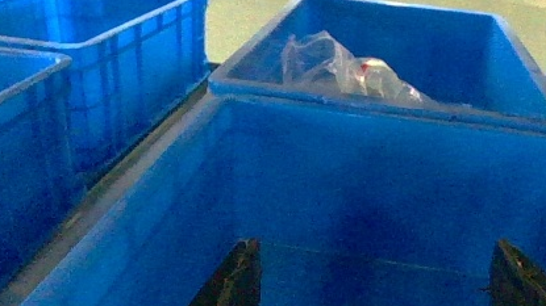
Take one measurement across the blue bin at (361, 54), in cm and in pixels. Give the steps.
Actual span ~ 34.5 cm
Edges: (252, 40), (544, 78)
Apparent span = sqrt((544 - 252)**2 + (78 - 40)**2) = 294 px
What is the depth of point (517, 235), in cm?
49.1
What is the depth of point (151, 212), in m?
0.34
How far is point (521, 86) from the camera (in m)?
0.64
